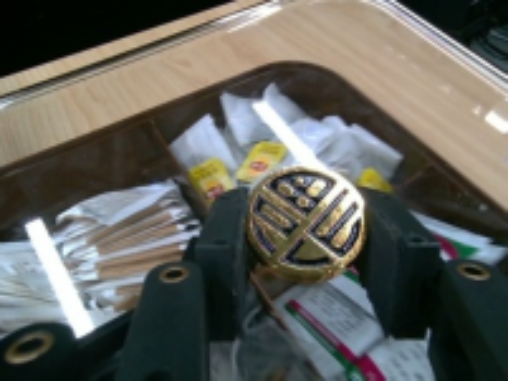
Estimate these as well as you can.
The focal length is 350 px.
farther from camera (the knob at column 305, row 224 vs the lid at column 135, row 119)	the lid
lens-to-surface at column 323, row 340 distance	157 mm
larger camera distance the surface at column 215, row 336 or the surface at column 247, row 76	the surface at column 247, row 76
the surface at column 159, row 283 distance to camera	65 mm
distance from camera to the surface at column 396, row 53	359 mm
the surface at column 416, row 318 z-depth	73 mm
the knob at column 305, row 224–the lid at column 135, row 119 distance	165 mm
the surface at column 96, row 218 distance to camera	203 mm
